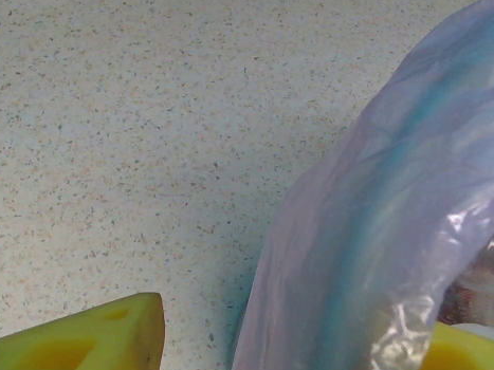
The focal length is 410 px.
Q: How far do I shift left or right to line up with the translucent lavender plastic bag seen at (x=399, y=229)?
A: Right: 0.022 m.
